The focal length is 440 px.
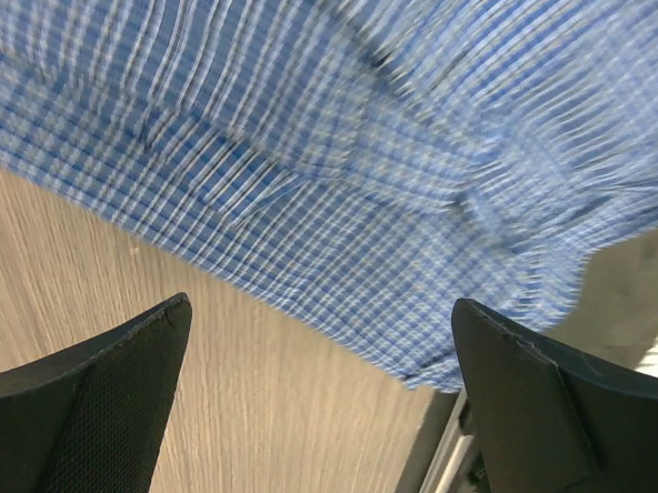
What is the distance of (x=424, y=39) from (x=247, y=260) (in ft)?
0.401

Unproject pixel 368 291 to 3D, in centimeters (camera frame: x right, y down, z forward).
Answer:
(2.0, 2.3, 22.1)

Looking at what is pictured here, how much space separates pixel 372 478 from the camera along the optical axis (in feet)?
1.105

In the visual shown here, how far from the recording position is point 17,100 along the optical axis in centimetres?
16.0

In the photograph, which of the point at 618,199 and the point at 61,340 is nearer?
the point at 618,199

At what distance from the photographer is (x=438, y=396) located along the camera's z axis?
287mm

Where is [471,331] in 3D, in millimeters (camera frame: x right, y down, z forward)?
(43, 25, 129)

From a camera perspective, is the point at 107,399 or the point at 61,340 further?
the point at 61,340

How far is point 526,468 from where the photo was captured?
0.313 ft

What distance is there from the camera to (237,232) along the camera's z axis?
201mm

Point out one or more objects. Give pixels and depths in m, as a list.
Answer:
- blue shirt (347, 126): 0.178 m

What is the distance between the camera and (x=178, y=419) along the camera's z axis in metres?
0.273

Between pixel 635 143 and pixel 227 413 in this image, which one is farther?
pixel 227 413

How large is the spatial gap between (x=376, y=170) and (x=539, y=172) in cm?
6.9

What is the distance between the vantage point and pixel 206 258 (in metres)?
0.207

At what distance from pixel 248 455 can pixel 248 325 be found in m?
0.124

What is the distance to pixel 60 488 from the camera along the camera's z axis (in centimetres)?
7.5

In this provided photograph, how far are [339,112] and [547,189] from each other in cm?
9.6
